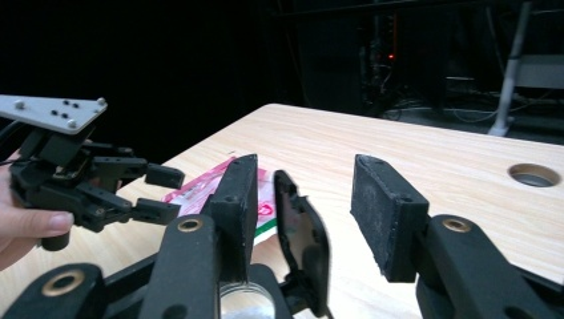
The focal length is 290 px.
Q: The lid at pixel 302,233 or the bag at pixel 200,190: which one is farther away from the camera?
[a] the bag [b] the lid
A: a
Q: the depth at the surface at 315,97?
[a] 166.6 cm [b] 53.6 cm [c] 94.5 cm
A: a
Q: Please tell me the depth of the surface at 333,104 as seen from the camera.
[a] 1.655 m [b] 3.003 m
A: a
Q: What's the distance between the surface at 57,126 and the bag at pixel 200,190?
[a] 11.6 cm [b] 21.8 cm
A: b
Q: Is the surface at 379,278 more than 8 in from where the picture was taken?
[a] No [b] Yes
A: b
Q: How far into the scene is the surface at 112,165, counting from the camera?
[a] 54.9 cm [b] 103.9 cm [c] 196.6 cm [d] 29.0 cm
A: d
